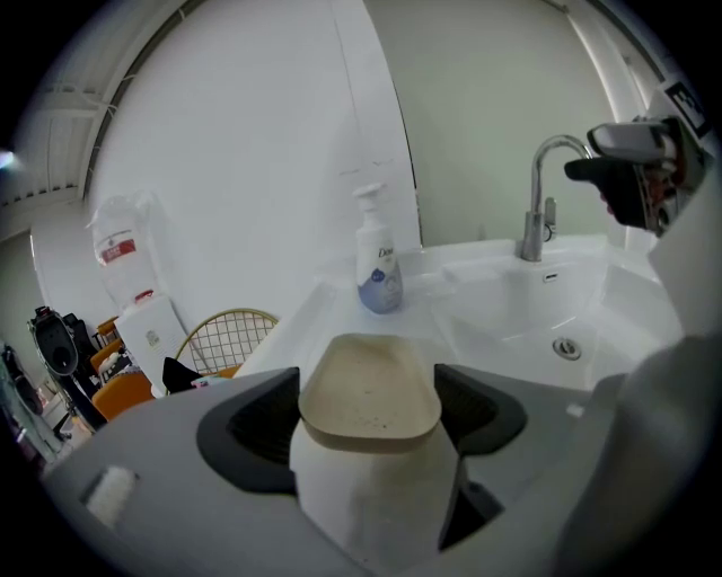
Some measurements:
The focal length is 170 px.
Operator: Checking: how far is the point at [280, 336] from my camera right now (mm)? No need to be exact.
Robot: 199 millimetres
Operator: Tell me the distance from the viewpoint to the point at [306, 224]. (in mm) No need to be exact.
Robot: 374 millimetres
Operator: How far away does the point at [212, 318] sit from the point where this was shot (mm)? No need to be exact.
Robot: 476 millimetres
Operator: In terms of distance from the camera, does the point at [387, 328] exceed the point at [387, 194]?
Robot: no
Operator: How much is the distance from the point at [387, 194] to the point at [306, 224] (mm)? No need to be exact.
Robot: 196 millimetres
Operator: camera to the point at [308, 249] distance pls
(in mm) No need to be exact.
Robot: 396 millimetres
